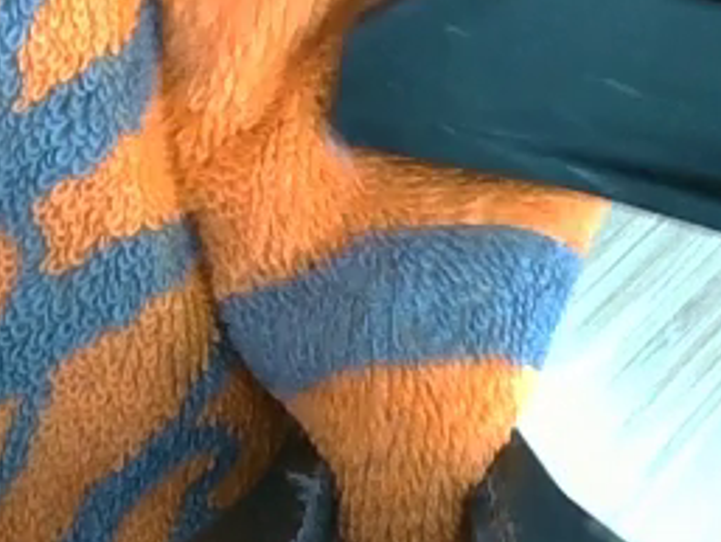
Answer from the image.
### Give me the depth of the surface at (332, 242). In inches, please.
The camera is 5 inches from the surface at (332, 242).

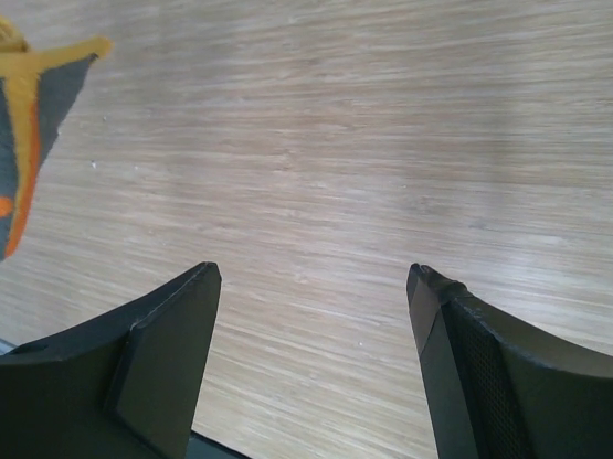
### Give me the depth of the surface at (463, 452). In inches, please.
The camera is 4 inches from the surface at (463, 452).

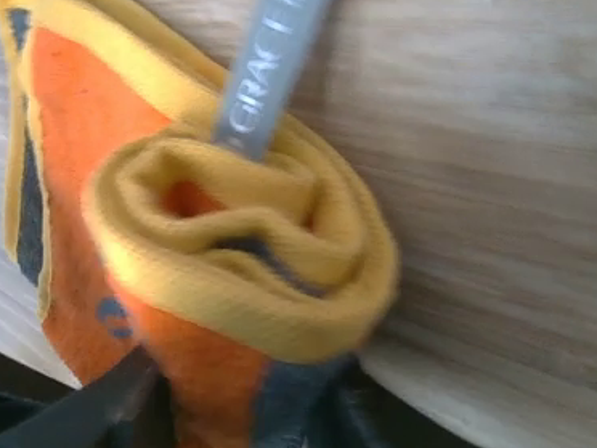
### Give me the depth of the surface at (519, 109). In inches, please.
The camera is 4 inches from the surface at (519, 109).

